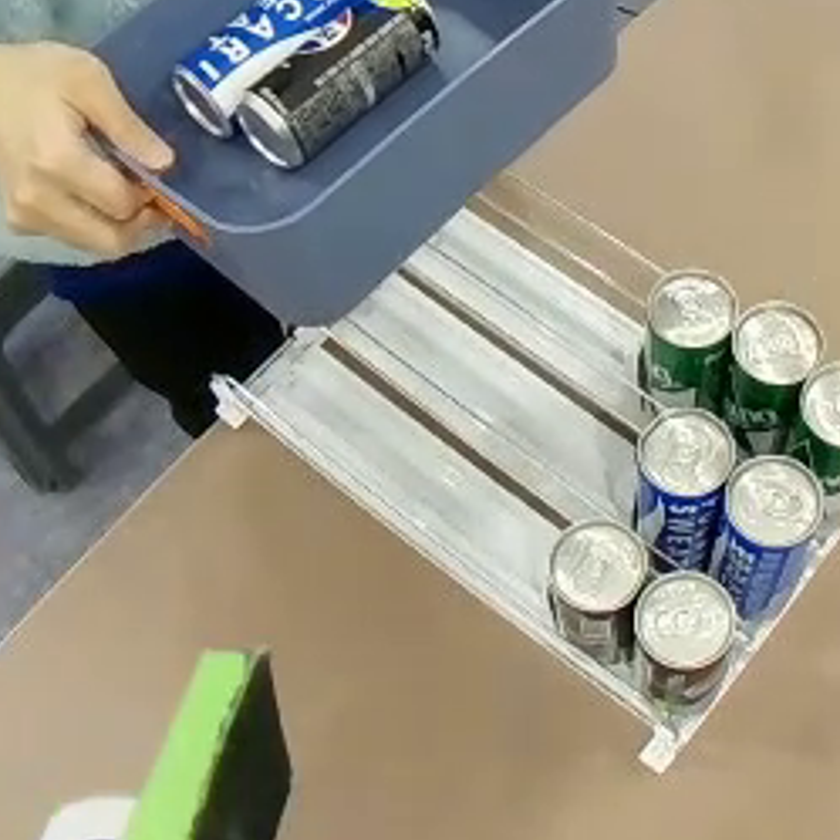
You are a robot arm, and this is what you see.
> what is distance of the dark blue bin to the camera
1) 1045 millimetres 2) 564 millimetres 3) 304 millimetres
2
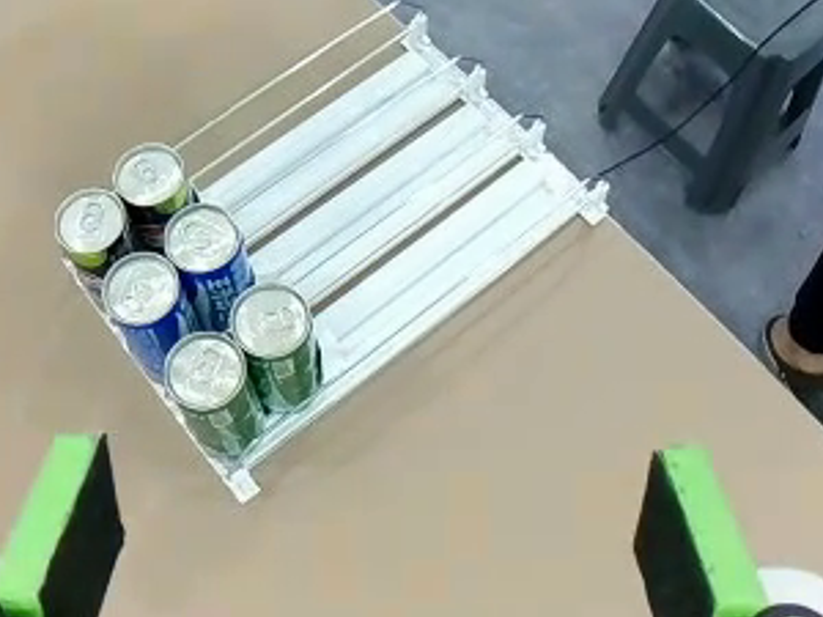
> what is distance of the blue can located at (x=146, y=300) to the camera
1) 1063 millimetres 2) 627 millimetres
2
